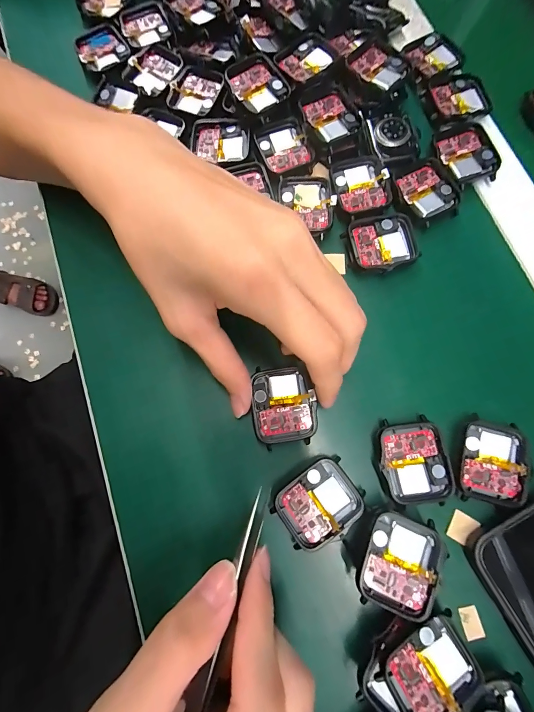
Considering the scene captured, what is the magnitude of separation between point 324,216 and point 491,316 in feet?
0.428

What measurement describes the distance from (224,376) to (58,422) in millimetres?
280

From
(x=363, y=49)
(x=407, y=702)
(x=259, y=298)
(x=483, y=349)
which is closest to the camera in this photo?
(x=259, y=298)

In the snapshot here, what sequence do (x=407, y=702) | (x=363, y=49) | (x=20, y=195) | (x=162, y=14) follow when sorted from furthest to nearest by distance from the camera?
(x=20, y=195), (x=162, y=14), (x=363, y=49), (x=407, y=702)

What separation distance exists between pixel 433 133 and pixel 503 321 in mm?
145

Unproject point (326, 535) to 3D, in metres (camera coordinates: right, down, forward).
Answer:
(0.032, 0.098, 0.169)

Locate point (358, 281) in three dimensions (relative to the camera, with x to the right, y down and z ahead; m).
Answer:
(0.061, -0.050, 0.207)

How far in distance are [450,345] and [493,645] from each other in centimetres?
16.7

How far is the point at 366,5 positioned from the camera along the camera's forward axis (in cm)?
23.4

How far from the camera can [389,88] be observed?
0.718ft

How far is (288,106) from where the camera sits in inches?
8.64

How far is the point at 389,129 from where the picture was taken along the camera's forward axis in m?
0.221

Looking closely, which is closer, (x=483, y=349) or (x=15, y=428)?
(x=483, y=349)

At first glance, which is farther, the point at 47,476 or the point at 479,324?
the point at 47,476

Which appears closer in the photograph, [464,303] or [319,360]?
[319,360]

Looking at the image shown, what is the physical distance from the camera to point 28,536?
31.8 cm

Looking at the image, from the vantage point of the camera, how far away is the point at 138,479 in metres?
0.199

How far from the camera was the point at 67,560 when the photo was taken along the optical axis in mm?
323

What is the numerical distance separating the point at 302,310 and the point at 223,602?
124 millimetres

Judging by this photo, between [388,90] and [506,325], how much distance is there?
183 mm

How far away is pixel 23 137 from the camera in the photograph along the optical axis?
0.164 metres

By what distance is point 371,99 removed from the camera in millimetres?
224

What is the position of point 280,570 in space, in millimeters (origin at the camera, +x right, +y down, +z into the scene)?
(9, 151, 217)
